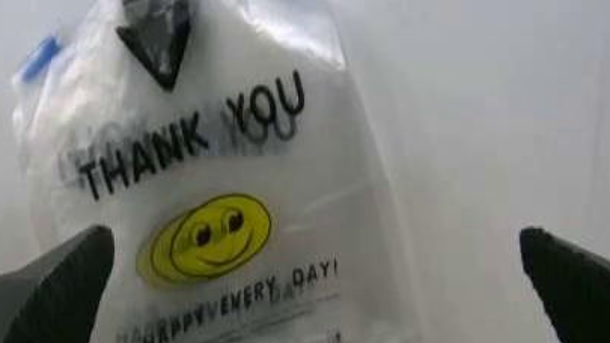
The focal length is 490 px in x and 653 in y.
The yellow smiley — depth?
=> Approx. 50.9 cm.
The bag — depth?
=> Approx. 48.6 cm.
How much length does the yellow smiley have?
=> Approx. 13.9 cm.
